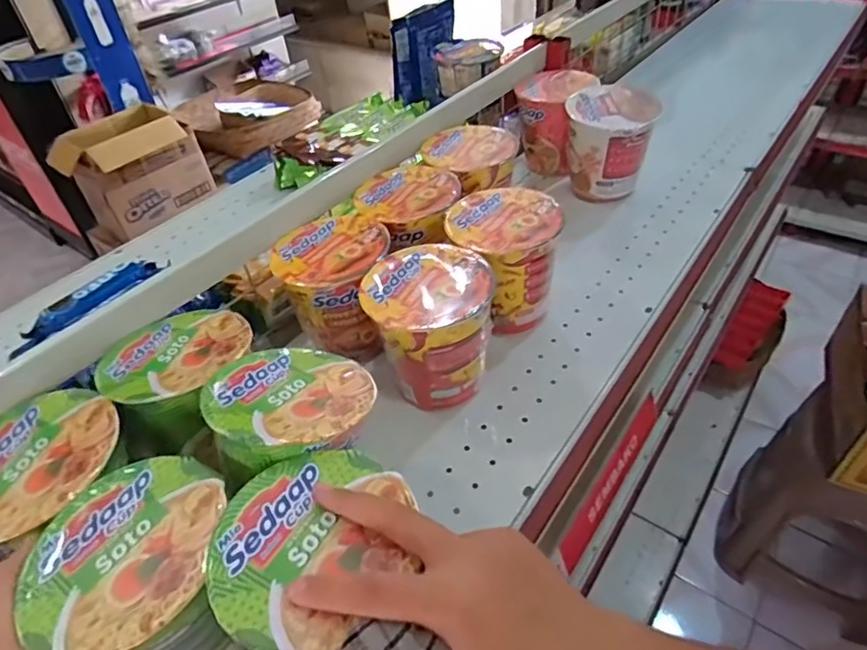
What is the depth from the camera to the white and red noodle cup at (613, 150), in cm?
67.0
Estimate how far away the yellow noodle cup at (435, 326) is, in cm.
47.4
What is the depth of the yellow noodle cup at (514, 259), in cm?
52.8
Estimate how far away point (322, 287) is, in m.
0.475
